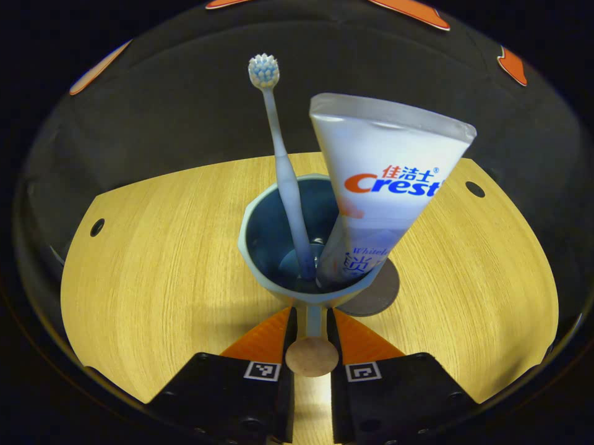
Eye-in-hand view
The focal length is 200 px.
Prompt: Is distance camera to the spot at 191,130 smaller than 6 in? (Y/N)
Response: N

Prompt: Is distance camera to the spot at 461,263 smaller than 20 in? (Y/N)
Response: Y

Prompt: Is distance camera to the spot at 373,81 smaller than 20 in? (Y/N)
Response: Y

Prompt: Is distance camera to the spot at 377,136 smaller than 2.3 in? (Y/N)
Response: Y

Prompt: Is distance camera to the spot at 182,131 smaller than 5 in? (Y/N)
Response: N

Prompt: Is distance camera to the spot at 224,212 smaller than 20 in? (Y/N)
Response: Y

